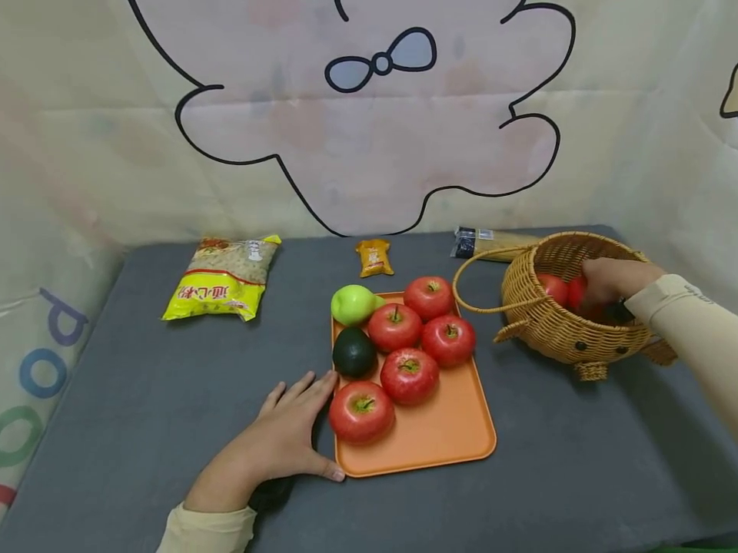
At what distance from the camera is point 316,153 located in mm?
631

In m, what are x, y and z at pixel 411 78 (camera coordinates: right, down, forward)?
(0.064, -0.323, 0.526)

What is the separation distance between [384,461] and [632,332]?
14.94 inches

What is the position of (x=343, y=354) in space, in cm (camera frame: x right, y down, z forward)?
(-3.5, 12.4, 51.6)

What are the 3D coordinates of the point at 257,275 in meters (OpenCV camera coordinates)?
(-0.194, -0.003, 0.660)

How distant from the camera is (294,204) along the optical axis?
70.0 centimetres

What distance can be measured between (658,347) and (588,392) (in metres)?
0.125

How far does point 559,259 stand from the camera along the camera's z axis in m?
0.633

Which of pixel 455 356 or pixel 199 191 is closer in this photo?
pixel 455 356

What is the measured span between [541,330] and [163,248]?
0.732m

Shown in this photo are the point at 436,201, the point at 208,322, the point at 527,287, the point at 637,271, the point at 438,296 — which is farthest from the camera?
the point at 436,201

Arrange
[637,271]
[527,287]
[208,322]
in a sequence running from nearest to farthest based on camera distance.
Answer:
[637,271]
[527,287]
[208,322]

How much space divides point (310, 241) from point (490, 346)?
41.4 centimetres

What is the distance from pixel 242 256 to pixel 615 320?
609 millimetres

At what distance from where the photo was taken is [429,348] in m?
0.517

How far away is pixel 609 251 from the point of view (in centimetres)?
55.8

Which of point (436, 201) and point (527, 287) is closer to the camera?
point (527, 287)

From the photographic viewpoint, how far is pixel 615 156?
632mm

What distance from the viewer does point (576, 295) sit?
0.559 m

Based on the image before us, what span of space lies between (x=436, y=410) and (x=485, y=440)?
7.8 centimetres

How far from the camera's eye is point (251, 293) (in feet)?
2.050

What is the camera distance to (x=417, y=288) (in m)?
0.573

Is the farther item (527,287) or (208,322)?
(208,322)
